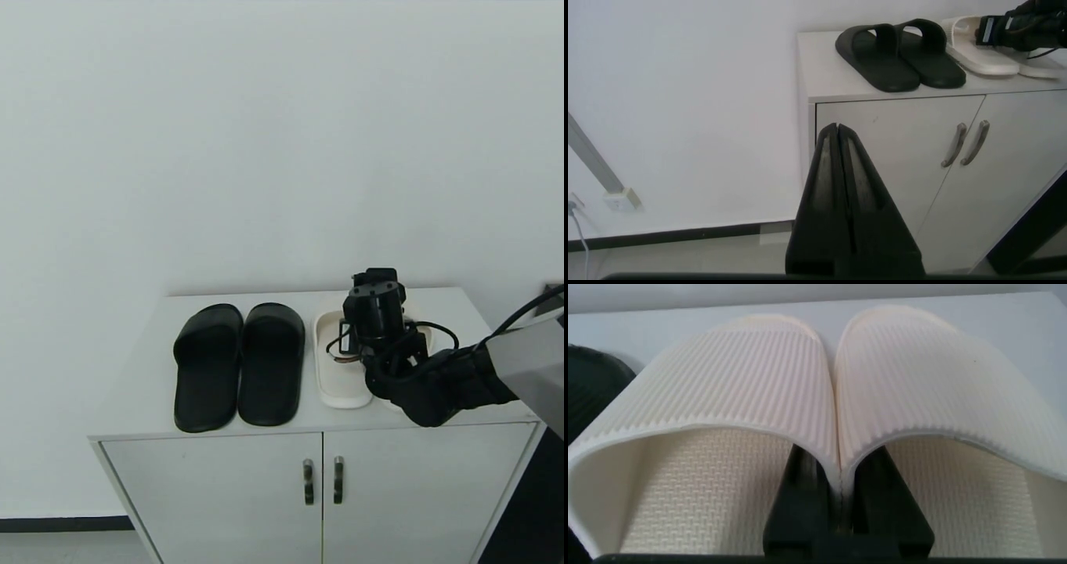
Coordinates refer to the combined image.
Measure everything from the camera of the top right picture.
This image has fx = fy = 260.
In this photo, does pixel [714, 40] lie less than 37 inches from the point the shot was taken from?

Yes

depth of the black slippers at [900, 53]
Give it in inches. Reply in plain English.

The black slippers at [900, 53] lie at roughly 14.8 inches from the camera.

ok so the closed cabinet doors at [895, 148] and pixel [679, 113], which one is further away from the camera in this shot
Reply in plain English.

From the camera's viewpoint, the farther of the closed cabinet doors at [895, 148] and pixel [679, 113] is pixel [679, 113].

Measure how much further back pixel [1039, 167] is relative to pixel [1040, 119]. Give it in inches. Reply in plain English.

Relative to pixel [1040, 119], pixel [1039, 167] is further back by 2.8 inches.

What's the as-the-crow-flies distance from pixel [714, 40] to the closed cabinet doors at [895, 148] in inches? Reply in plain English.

The real-world distance between pixel [714, 40] and the closed cabinet doors at [895, 148] is approximately 15.6 inches.

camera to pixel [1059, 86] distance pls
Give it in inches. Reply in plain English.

The image puts pixel [1059, 86] at a depth of 13.6 inches.

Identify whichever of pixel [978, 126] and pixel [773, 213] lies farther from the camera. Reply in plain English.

Of pixel [978, 126] and pixel [773, 213], the camera is farther from pixel [773, 213].

